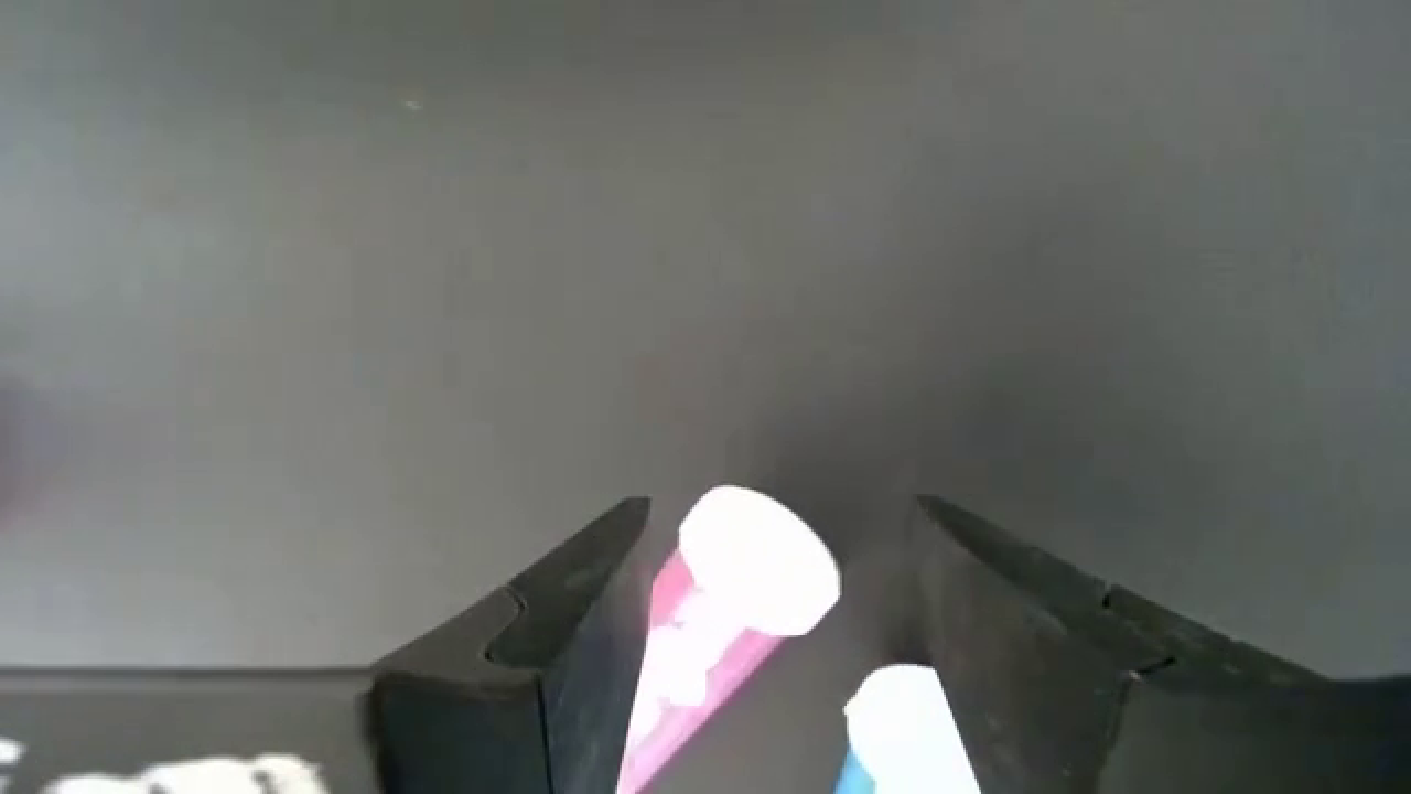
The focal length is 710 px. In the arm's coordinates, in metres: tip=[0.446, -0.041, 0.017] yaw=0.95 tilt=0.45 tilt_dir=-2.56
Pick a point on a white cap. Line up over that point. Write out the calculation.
White cap: pixel (757, 559)
Where the gripper would land: (777, 522)
Error right in the picture ≈ 0.001 m
Error up in the picture ≈ -0.001 m
Picture right, in the arm's axes = (cos(yaw), sin(yaw)) = (cos(0.95), sin(0.95)) = (0.582, 0.813)
Picture up, in the arm's axes = (-sin(yaw), cos(yaw)) = (-0.813, 0.582)
Move = error right × picture right + error up × picture up = 0.001 × (0.582, 0.813) + (-0.001) × (-0.813, 0.582) = (0.001, 0.000) m
Target = tip + move = (0.446, -0.041) + (0.001, 0.000) = (0.447, -0.041) m
Distance to move = √(0.001² + 0.000²) = 0.001 m
Lined up before the move (within 0.02 m)? 0.001 < 0.02, so yes
